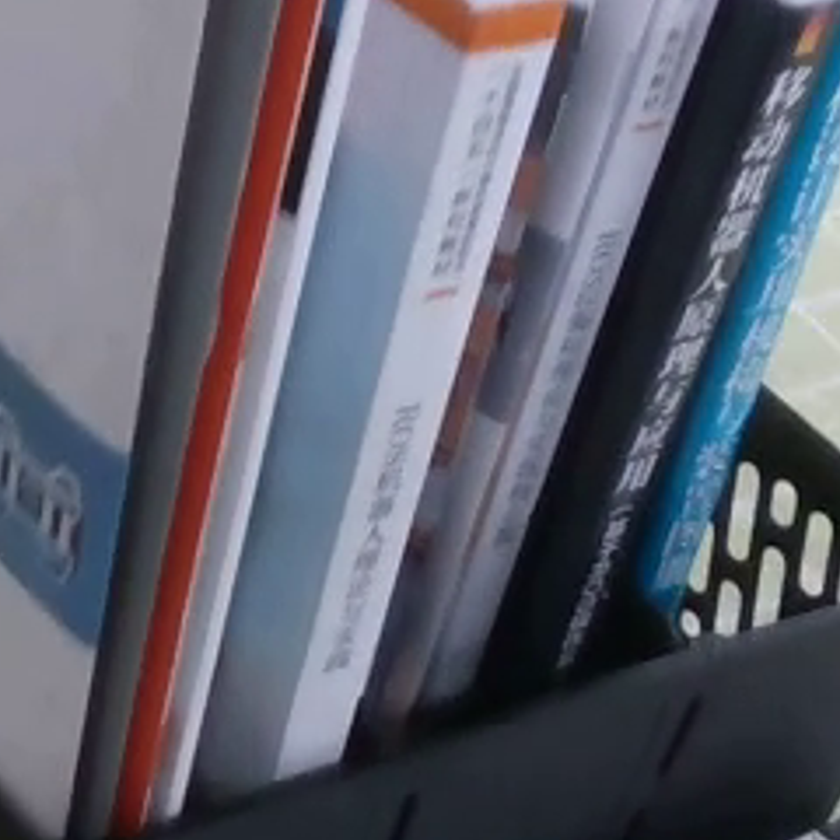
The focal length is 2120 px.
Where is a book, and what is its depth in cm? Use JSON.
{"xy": [733, 134], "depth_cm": 39.4}
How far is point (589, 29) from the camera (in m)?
0.378
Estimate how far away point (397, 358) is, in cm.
34.9
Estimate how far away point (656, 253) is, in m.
0.417
